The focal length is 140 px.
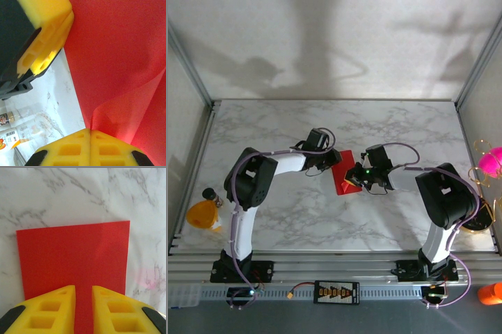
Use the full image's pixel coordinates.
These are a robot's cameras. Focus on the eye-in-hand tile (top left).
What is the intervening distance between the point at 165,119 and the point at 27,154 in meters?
0.472

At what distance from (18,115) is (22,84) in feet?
1.048

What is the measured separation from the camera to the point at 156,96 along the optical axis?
2.97 inches

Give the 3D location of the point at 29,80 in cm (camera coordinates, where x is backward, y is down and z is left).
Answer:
(-13.1, -0.2, 5.1)

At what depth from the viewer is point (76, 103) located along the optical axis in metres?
0.145

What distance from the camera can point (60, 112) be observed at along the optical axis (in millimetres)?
180

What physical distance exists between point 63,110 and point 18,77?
0.086 metres

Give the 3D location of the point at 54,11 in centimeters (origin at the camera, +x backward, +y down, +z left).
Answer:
(-8.8, -4.6, 1.8)

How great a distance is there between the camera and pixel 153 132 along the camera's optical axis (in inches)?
3.22

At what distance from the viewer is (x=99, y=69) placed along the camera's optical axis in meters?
0.105

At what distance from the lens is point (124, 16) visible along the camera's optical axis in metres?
0.080

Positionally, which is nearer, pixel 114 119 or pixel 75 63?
pixel 114 119

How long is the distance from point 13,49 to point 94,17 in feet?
0.192

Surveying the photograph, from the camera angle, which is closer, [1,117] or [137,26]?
[137,26]

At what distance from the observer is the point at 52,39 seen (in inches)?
4.16

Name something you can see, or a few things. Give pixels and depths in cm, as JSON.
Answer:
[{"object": "sheet", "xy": [117, 48], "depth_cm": 8.8}]

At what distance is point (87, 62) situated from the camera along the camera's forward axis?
0.114 metres

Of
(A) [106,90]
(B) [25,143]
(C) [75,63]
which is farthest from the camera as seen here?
(B) [25,143]
